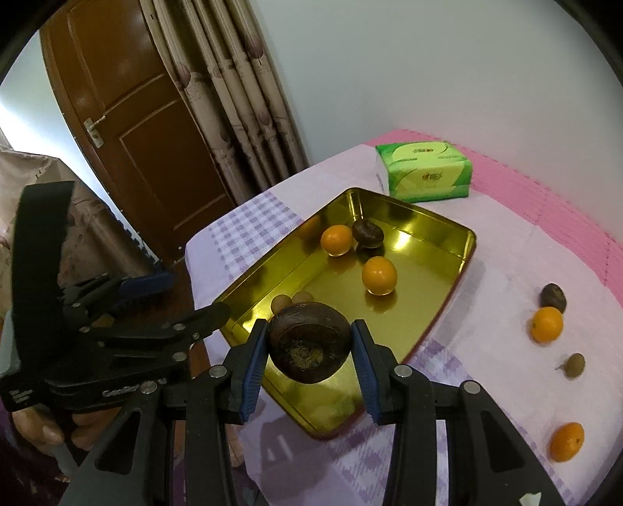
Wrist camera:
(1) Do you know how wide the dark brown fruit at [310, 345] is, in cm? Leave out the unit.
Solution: 3.8
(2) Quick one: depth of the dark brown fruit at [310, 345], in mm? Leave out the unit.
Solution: 104
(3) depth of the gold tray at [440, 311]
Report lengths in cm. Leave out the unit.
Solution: 16.1
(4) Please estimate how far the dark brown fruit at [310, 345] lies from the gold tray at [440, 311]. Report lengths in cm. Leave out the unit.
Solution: 11.5
